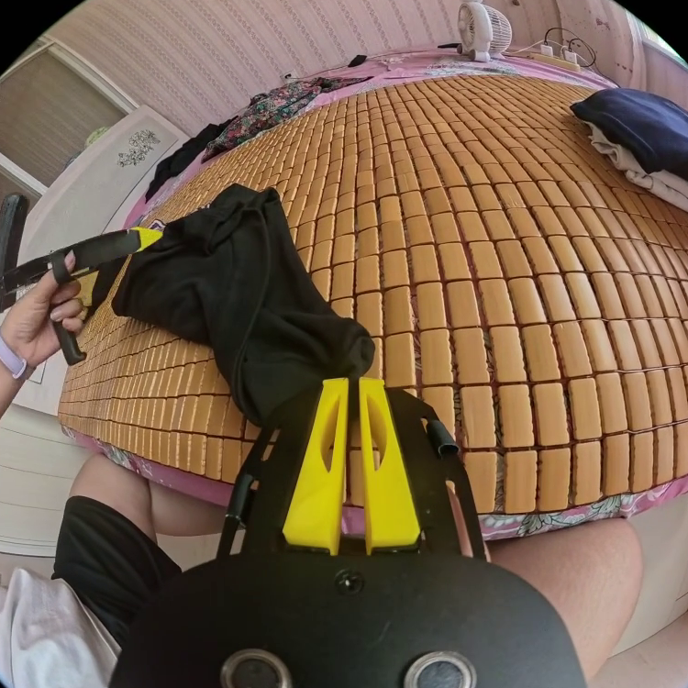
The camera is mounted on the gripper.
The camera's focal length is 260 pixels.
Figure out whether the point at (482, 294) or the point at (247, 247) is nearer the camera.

Looks like the point at (482, 294).

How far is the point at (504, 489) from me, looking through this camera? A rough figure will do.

I'd estimate 122 mm.

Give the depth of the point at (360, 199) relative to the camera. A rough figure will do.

274 mm.

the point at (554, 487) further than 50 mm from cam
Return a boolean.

true

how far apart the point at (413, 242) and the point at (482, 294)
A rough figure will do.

About 79 mm apart.

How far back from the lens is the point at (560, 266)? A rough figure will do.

159 mm.

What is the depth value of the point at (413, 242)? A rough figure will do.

218 mm from the camera.

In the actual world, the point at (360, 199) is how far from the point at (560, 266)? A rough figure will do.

Somewhere around 217 mm.

